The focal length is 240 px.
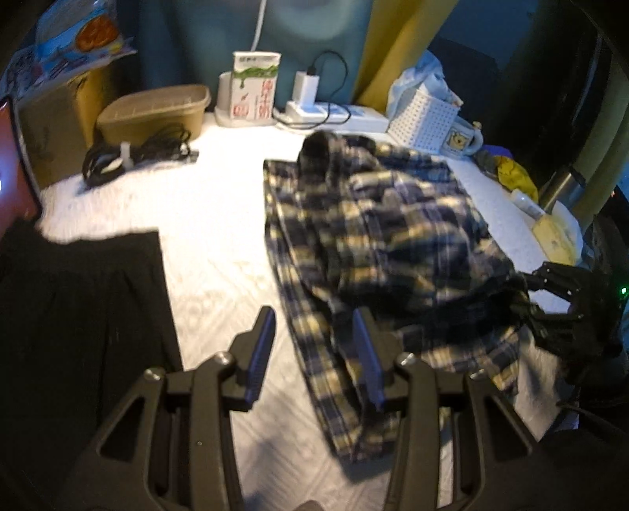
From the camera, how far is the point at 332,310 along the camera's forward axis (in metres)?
0.161

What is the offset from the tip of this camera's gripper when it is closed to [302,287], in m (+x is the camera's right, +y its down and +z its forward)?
(-0.007, -0.011, 0.043)

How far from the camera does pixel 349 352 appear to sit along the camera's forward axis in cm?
14.5

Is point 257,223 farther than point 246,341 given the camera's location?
Yes

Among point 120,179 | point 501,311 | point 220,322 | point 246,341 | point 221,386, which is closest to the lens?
point 221,386

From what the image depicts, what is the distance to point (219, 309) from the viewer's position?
0.159 metres

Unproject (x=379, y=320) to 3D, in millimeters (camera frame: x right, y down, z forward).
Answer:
(48, 47, 164)

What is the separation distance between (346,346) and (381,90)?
453 millimetres

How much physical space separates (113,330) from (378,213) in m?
0.198

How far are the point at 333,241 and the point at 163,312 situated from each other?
12.7 centimetres

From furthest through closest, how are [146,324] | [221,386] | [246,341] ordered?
[146,324] → [246,341] → [221,386]

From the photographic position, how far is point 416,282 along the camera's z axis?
156mm

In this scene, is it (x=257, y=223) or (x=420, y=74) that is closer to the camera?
(x=257, y=223)

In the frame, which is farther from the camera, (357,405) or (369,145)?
(369,145)

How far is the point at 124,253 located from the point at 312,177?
0.162 meters

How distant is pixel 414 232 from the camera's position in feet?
0.511

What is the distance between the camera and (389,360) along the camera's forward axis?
0.255 ft

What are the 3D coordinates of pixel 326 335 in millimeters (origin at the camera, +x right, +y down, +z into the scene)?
(10, 55, 156)

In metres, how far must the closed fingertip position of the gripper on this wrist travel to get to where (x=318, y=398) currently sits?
0.055

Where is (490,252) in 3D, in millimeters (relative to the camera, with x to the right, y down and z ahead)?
(157, -2, 171)

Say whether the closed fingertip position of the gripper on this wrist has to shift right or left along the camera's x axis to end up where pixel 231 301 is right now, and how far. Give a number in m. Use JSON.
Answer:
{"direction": "left", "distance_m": 0.058}

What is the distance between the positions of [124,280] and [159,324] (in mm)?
38

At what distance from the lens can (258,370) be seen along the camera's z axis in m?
0.079

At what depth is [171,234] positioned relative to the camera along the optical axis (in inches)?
7.25

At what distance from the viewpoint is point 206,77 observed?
29.1cm

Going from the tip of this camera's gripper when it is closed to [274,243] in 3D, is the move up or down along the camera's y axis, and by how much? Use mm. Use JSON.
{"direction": "up", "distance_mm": 43}

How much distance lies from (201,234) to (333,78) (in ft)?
1.151
